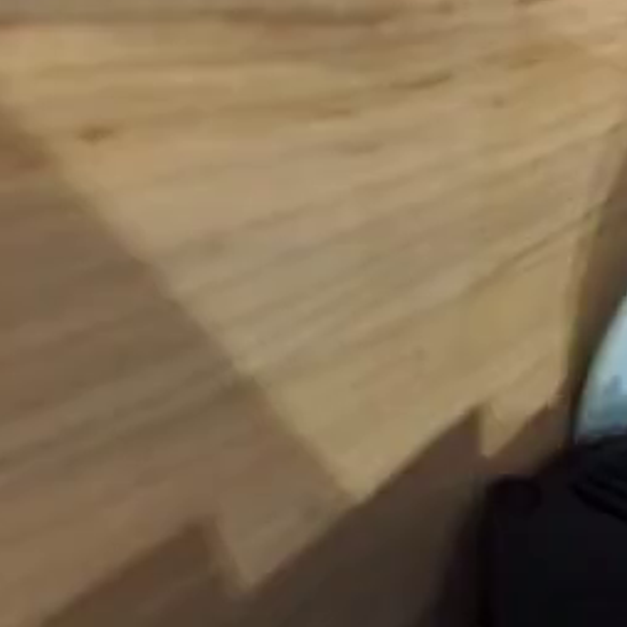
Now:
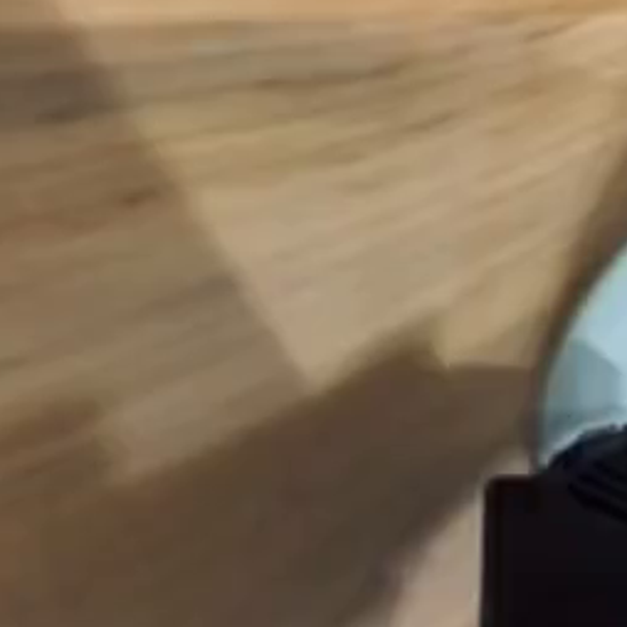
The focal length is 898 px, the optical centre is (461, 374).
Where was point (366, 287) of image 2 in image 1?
[371, 267]
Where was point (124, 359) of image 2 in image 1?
[97, 330]
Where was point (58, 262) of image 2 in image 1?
[7, 204]
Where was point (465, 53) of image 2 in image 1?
[455, 8]
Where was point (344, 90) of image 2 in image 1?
[327, 33]
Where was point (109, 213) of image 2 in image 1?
[66, 149]
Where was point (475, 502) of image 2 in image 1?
hidden
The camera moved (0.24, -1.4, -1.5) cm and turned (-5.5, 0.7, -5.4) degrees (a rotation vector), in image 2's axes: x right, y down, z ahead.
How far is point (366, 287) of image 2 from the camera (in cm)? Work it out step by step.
In image 1: (371, 267)
Lens distortion: small
Corrected for the turn = (371, 267) rotated by (5.5, -0.7, 5.4) degrees = (373, 169)
Parallax in y = 169 - 287 = -118 px
Pixels from centre = 169 - 374 = -205 px
Depth = (focal length × move down - pixels from centre × move ahead) / parallax = (898 × (-1.4) - (-205) × (-1.5)) / (-118) = (-1257.2 - 307.5) / (-118) = -1564.7 / (-118) = 13.3 cm
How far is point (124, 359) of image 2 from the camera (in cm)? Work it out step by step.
In image 1: (97, 330)
Lens distortion: small
Corrected for the turn = (97, 330) rotated by (5.5, -0.7, 5.4) degrees = (90, 207)
Parallax in y = 207 - 359 = -152 px
Pixels from centre = 207 - 374 = -167 px
Depth = (focal length × move down - pixels from centre × move ahead) / parallax = (898 × (-1.4) - (-167) × (-1.5)) / (-152) = (-1257.2 - 250.5) / (-152) = -1507.7 / (-152) = 9.9 cm
